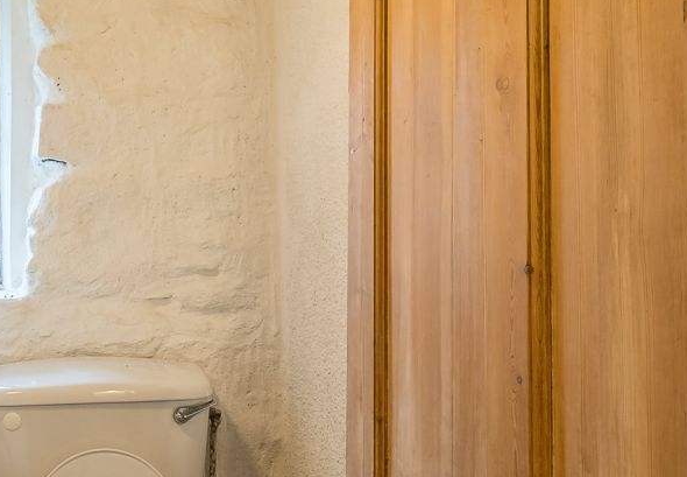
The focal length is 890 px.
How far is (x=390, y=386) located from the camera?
109 cm

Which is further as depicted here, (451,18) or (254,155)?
(254,155)

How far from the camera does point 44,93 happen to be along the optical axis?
1930 millimetres

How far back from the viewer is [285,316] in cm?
204

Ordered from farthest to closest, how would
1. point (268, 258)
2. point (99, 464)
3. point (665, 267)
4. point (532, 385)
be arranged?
point (268, 258) > point (99, 464) > point (532, 385) > point (665, 267)

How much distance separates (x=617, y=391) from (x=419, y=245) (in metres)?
0.30

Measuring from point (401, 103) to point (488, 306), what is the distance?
0.27m

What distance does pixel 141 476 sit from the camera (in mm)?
1778

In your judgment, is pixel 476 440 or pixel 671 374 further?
pixel 476 440

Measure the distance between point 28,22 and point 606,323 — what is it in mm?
1657

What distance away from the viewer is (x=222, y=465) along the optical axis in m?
2.08

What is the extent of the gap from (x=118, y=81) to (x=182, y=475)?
34.4 inches

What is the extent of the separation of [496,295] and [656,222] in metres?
0.20

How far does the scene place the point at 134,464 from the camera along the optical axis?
5.83ft

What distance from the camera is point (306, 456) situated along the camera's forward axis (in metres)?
1.92

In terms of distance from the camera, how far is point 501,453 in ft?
2.88

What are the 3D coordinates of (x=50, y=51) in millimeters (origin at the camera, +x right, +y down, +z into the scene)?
(-656, -419, 1910)

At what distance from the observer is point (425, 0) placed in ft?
3.24

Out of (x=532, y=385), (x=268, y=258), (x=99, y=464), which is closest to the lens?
(x=532, y=385)

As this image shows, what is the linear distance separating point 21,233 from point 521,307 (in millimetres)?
1501

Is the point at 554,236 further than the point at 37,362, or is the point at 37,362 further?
the point at 37,362

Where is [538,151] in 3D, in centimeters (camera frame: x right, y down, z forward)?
(17, -8, 83)

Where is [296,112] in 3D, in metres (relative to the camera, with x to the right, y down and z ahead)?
(-0.10, -0.27, 1.90)
